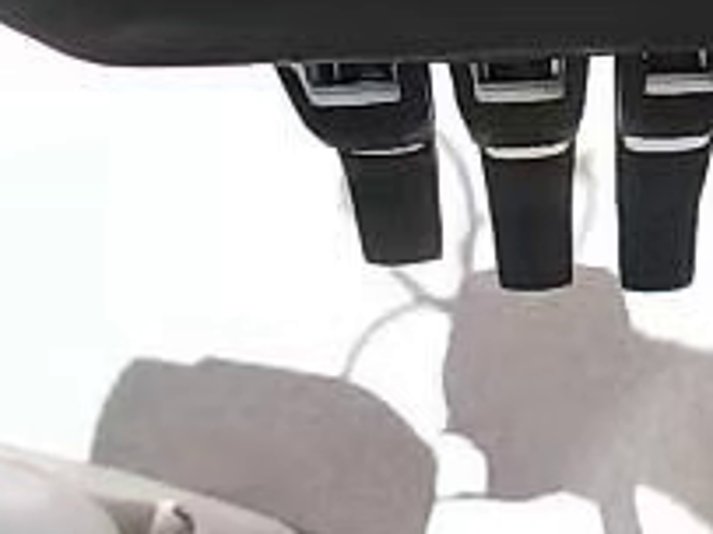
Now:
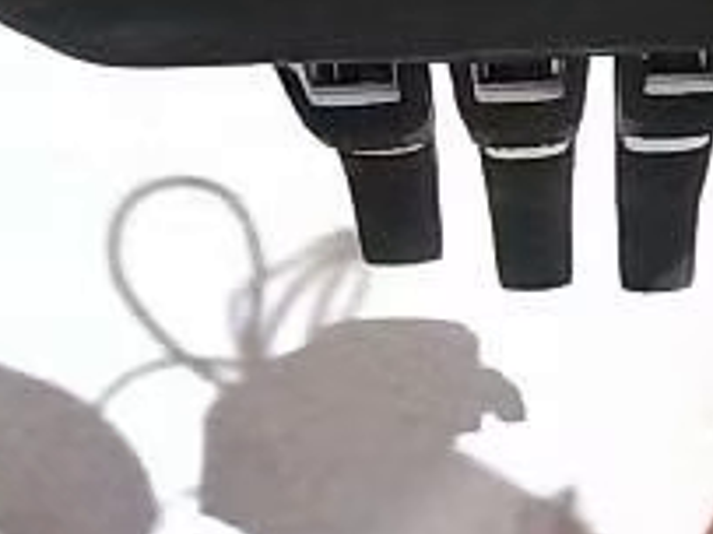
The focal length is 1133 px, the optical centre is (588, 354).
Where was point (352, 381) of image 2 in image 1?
[525, 321]
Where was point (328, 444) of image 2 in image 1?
[512, 385]
